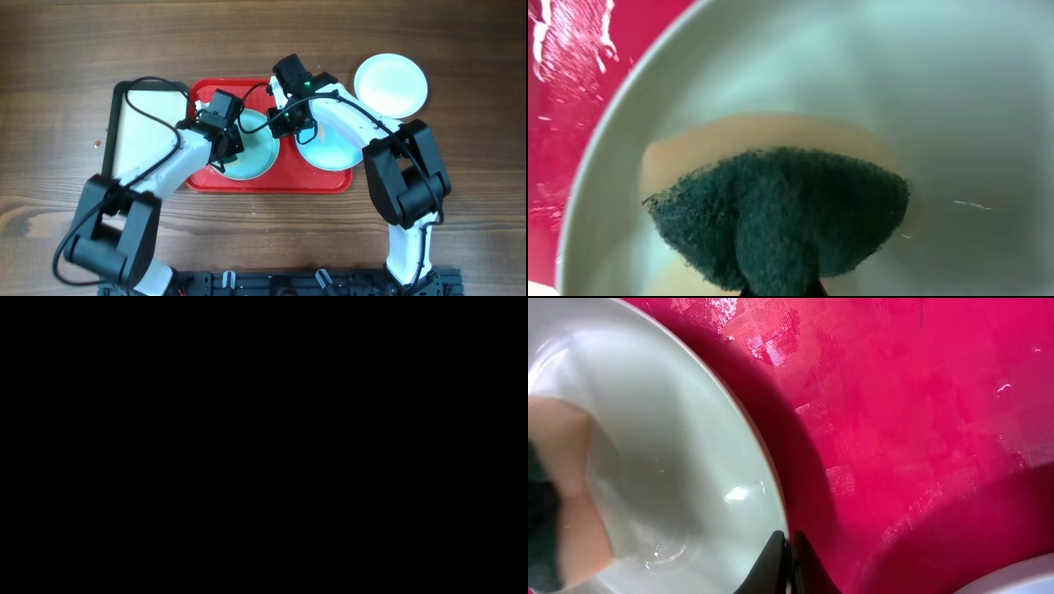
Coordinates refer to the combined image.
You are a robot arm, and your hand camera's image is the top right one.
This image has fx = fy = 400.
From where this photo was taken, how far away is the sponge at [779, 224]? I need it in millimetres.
around 82 millimetres
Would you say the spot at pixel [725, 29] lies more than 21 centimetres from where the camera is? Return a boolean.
false
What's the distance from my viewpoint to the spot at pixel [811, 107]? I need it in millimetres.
around 109 millimetres
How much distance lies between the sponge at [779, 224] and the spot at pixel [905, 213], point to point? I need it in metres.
around 0.049 metres
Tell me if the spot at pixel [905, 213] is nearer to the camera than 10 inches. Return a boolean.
true
